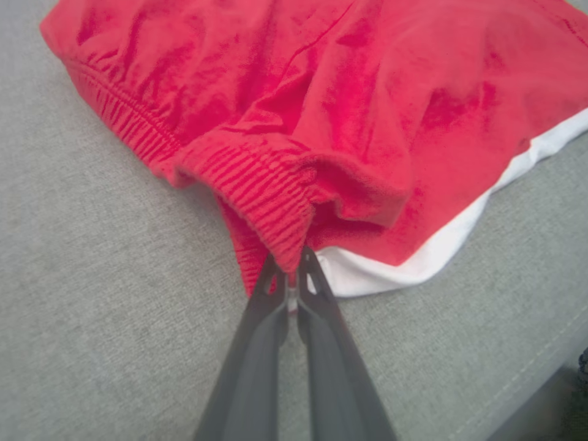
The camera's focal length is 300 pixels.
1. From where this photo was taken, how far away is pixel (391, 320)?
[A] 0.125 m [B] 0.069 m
A
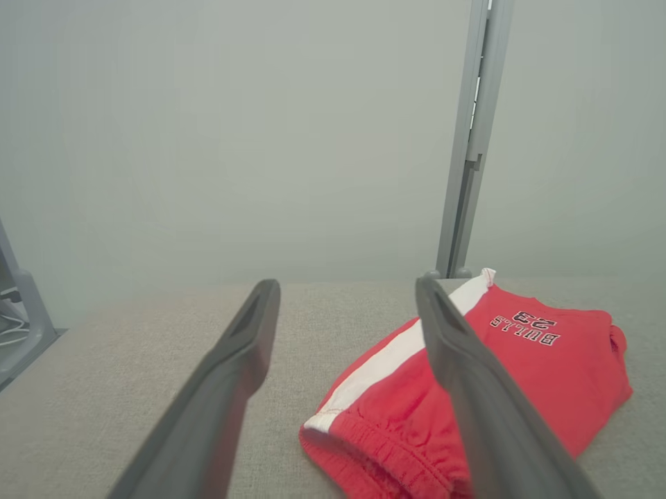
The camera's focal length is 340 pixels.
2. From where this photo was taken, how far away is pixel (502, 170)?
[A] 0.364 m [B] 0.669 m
B
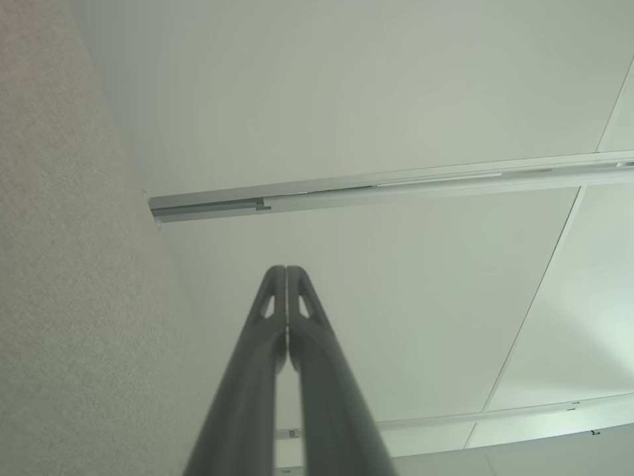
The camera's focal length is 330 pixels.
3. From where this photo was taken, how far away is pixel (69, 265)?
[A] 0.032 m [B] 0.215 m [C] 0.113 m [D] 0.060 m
B
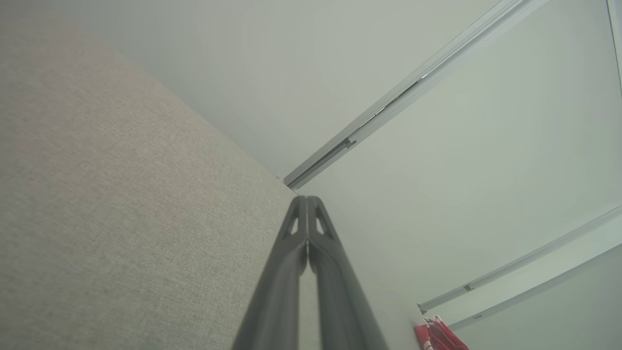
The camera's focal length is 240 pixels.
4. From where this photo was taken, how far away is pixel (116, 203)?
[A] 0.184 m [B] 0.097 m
A
